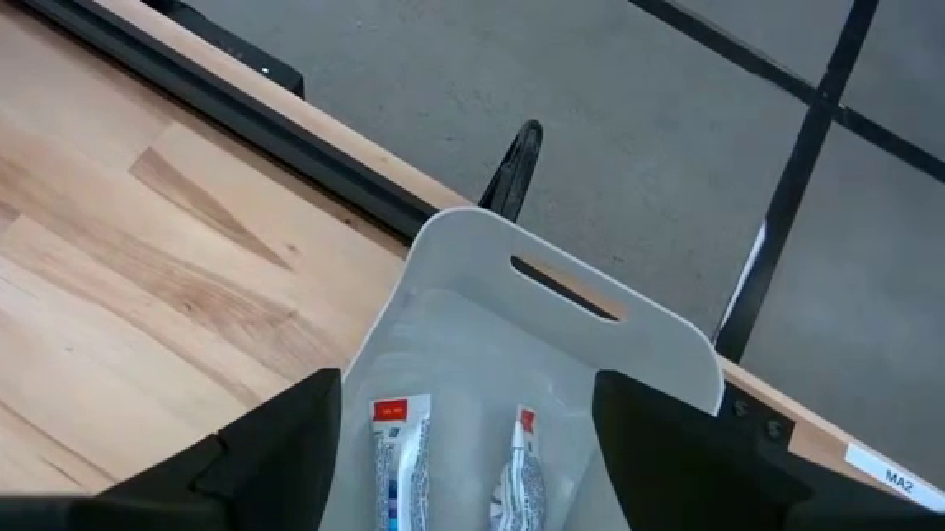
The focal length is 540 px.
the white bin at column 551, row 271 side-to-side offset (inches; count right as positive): +1.9
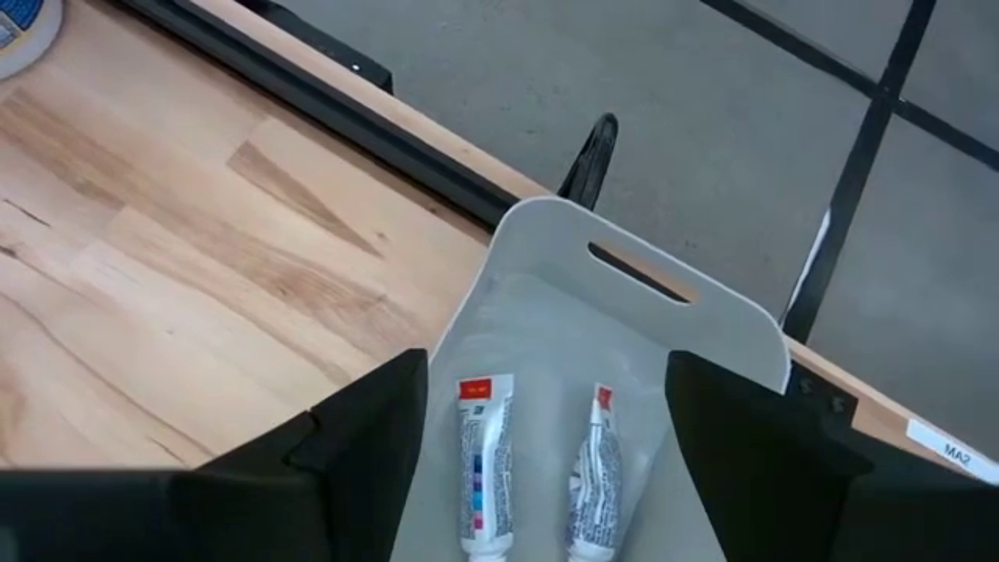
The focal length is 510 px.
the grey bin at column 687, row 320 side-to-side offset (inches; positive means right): +3.3
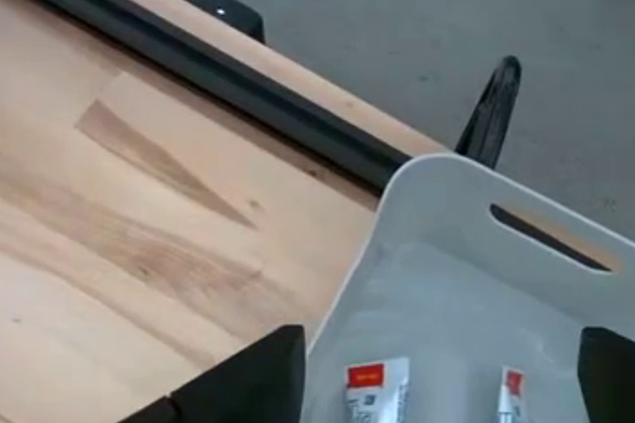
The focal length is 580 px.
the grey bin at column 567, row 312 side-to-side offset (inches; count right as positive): +3.1
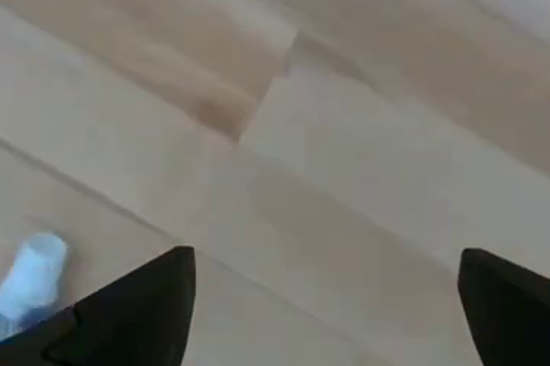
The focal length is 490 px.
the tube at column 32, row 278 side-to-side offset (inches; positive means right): -4.0
